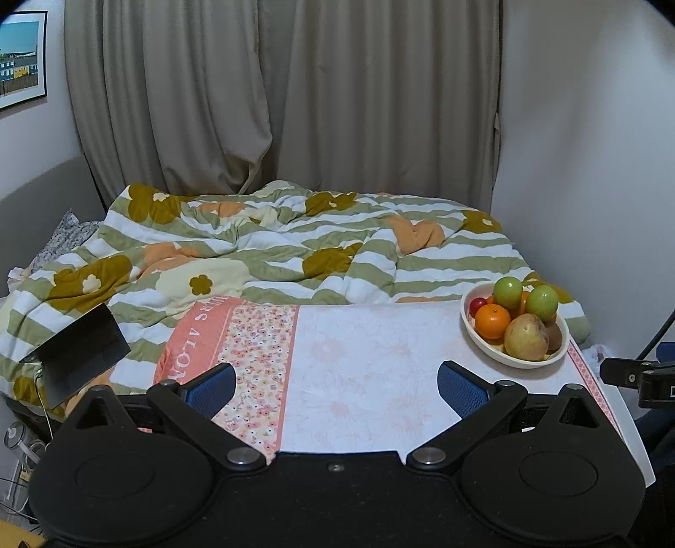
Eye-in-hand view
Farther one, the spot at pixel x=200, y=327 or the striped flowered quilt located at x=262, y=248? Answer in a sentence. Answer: For the spot at pixel x=200, y=327 versus the striped flowered quilt located at x=262, y=248, the deeper object is the striped flowered quilt located at x=262, y=248.
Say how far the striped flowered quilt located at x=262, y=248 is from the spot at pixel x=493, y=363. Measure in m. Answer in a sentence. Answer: The 3D distance between the striped flowered quilt located at x=262, y=248 and the spot at pixel x=493, y=363 comes to 0.799 metres.
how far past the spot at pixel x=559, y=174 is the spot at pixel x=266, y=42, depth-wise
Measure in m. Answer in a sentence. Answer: Taking the spot at pixel x=559, y=174 as the reference, the spot at pixel x=266, y=42 is farther away by 0.155 metres.
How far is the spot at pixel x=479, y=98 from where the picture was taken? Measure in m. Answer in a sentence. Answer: The spot at pixel x=479, y=98 sits 1.193 metres from the camera.
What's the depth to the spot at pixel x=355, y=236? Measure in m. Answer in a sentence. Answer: The z-distance from the camera to the spot at pixel x=355, y=236 is 1.059 metres.
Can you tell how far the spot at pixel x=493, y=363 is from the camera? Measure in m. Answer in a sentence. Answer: The camera is separated from the spot at pixel x=493, y=363 by 0.420 metres.
